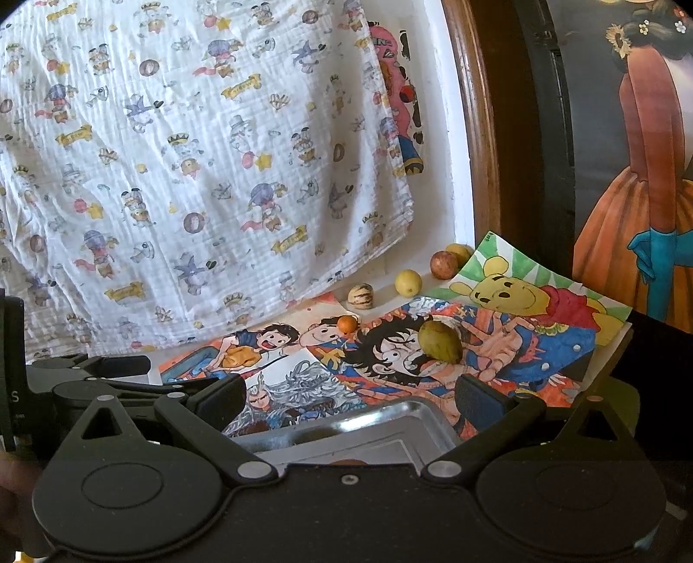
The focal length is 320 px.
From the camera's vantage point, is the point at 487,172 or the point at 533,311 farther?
the point at 487,172

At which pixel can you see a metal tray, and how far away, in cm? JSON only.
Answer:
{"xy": [390, 416], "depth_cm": 37.0}

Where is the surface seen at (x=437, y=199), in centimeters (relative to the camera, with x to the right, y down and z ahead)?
(21.1, -24.2, 74.2)

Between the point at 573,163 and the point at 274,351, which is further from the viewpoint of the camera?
the point at 573,163

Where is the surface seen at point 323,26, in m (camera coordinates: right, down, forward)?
(-0.050, -0.515, 0.450)

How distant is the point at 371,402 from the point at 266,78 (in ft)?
1.795

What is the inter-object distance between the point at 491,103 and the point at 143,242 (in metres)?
0.733

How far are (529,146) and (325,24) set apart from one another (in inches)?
21.74

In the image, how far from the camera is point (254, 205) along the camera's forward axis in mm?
518

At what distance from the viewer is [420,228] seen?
0.744m

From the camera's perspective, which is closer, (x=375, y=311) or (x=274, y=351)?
(x=274, y=351)

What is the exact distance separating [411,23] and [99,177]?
73.6 centimetres

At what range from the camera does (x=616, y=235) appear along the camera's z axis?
57.7 cm

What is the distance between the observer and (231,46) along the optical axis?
40.8 centimetres

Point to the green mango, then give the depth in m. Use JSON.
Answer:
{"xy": [440, 342], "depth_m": 0.443}

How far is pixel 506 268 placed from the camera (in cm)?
66.4

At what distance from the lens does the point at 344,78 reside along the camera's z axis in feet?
1.711

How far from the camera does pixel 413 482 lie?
53mm

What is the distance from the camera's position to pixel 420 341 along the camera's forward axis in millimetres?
469
